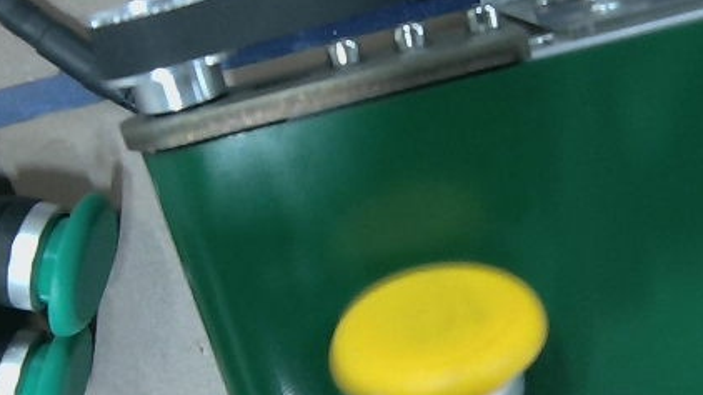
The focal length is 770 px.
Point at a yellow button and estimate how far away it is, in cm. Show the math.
Pixel: (440, 335)
Edges: (334, 338), (545, 338)
Size in the image = 545 - 334 = 211 px
Physical size ≈ 4.1 cm
Distance from the camera = focal length · physical size / size in the image = 770 · 4.1 / 211 = 15.0 cm
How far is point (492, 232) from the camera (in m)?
0.161
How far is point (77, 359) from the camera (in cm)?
22.1
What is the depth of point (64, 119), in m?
0.217
